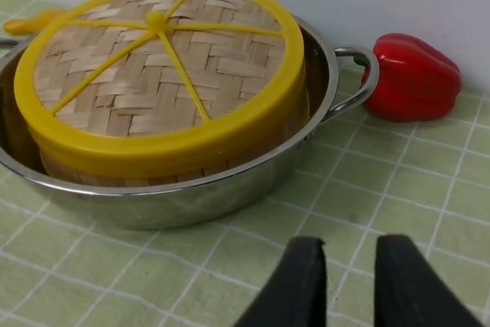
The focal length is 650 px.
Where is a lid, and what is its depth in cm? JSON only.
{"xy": [160, 74], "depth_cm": 47.4}
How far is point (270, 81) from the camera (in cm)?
48.3
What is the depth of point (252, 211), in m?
0.50
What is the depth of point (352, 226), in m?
0.49
